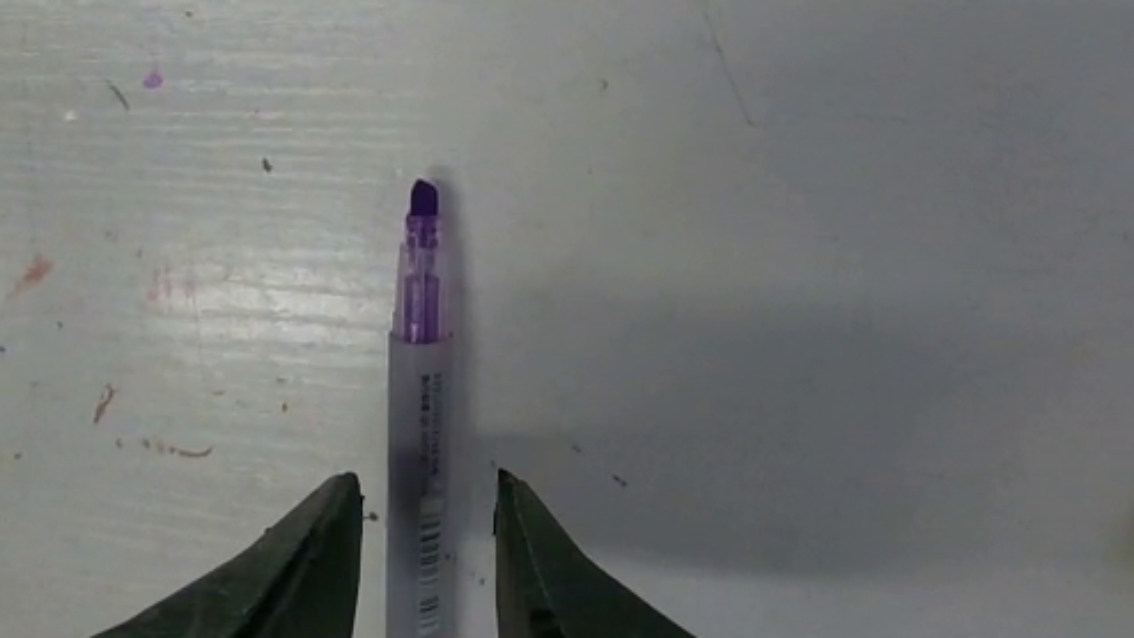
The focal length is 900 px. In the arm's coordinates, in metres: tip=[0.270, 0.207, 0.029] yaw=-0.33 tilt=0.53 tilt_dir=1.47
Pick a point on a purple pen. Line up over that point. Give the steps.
Purple pen: pixel (421, 324)
Where the gripper would land: (439, 461)
Error right in the image ≈ -0.002 m
Error up in the image ≈ 0.026 m
Image right, in the arm's axes = (cos(yaw), sin(yaw)) = (cos(-0.33), sin(-0.33)) = (0.946, -0.324)
Image up, in the arm's axes = (-sin(yaw), cos(yaw)) = (0.324, 0.946)
Move = error right × image right + error up × image up = -0.002 × (0.946, -0.324) + 0.026 × (0.324, 0.946) = (0.007, 0.025) m
Goal = tip + move = (0.270, 0.207) + (0.007, 0.025) = (0.277, 0.232) m
Length of the move = √(0.007² + 0.025²) = 0.026 m
Lined up already (within 0.02 m)? 0.026 ≥ 0.02, so no
